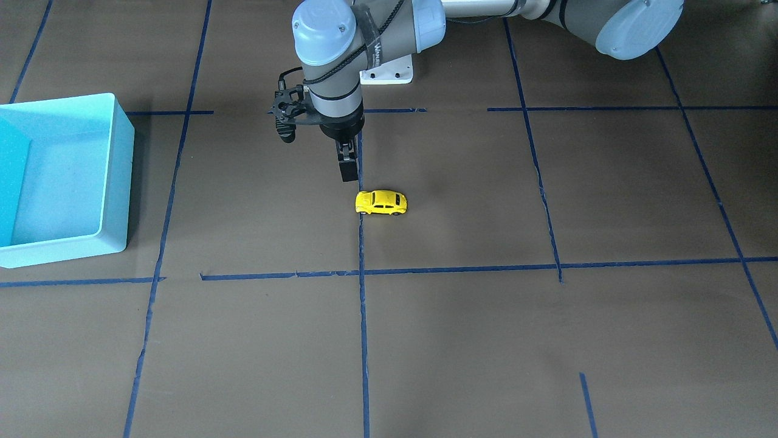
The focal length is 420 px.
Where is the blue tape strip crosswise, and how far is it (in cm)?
(704, 264), 87.5 cm
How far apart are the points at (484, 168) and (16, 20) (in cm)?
122.8
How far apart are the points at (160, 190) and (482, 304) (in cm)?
70.6
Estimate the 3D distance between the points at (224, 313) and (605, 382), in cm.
71.5
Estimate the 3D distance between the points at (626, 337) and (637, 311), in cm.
5.7
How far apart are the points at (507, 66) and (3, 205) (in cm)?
114.5
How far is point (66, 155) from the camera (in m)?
0.913
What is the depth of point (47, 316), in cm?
77.7
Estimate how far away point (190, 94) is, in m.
0.992
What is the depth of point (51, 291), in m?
0.789
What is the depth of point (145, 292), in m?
0.802
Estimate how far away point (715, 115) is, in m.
1.039
